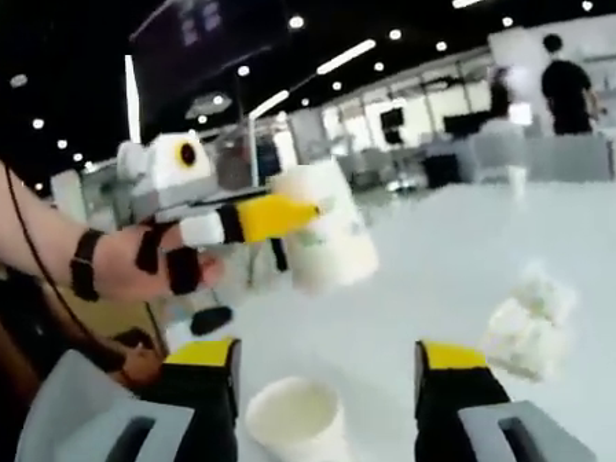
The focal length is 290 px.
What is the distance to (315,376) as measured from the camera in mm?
351

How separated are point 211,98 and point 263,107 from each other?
108.7 cm

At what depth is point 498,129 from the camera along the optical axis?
1835mm

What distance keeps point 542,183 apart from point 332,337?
97.4cm

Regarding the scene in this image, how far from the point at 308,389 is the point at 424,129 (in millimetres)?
5794

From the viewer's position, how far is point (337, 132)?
18.028 ft

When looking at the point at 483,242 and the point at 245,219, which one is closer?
the point at 245,219

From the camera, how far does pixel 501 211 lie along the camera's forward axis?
0.708 m

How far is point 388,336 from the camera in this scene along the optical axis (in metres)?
0.387

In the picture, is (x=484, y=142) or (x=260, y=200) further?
(x=484, y=142)

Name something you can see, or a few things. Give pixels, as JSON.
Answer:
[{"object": "upright cup", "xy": [300, 428]}]

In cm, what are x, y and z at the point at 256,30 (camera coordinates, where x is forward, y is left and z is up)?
(52.8, 12.1, 43.8)

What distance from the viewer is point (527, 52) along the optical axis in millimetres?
3006

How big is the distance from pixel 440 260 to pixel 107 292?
22.39 inches

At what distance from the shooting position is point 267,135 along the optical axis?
18.219ft

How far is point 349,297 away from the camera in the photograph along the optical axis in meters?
0.532

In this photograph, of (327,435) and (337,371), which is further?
(337,371)

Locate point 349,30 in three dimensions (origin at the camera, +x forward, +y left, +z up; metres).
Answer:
(3.413, -0.563, 2.838)
